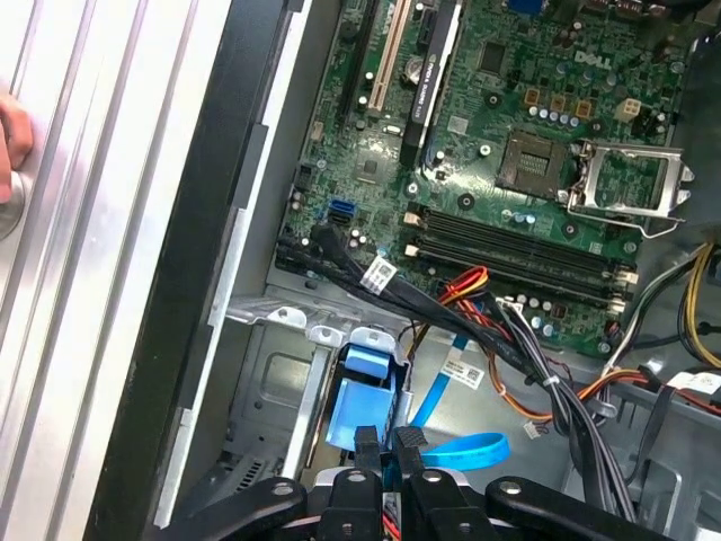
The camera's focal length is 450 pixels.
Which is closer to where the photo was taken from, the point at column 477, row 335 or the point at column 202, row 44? point at column 477, row 335
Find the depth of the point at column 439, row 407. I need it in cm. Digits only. 32.7
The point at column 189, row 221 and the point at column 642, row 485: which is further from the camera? point at column 642, row 485
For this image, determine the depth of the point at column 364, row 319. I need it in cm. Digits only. 31.3
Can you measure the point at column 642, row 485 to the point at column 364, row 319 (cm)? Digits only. 22.5
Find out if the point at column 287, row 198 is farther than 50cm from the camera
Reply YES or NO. NO
